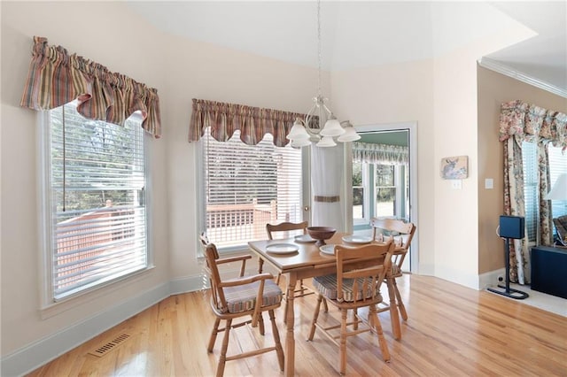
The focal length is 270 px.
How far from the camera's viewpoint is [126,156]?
270cm

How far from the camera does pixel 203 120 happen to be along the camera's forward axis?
315 cm

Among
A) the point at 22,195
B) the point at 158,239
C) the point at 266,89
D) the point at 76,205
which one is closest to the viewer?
the point at 22,195

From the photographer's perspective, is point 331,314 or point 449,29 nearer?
point 331,314

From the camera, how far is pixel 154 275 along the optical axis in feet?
9.74

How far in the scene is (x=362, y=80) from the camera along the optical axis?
3.95 meters

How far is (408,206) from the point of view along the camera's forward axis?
3873 mm

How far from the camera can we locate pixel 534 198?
383 cm

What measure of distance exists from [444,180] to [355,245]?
2005 mm

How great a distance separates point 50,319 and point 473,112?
460 cm

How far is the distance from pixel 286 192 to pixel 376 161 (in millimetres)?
3252

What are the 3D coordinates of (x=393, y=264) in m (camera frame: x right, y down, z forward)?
(1.03, 0.71, 2.52)

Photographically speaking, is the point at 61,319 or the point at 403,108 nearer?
the point at 61,319

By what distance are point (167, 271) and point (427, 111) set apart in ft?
12.8

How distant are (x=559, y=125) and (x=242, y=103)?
4.45 m

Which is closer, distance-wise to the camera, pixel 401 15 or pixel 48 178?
pixel 48 178

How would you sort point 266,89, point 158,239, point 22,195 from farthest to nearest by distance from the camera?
point 266,89 → point 158,239 → point 22,195

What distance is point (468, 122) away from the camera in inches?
128

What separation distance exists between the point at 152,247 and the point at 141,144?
112 cm

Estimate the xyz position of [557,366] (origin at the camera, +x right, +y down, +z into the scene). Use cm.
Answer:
(192, 125, 188)

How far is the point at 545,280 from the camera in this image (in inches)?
124

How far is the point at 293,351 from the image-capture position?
5.83 feet

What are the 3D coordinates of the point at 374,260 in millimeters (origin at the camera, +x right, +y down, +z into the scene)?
(680, 541, 2016)
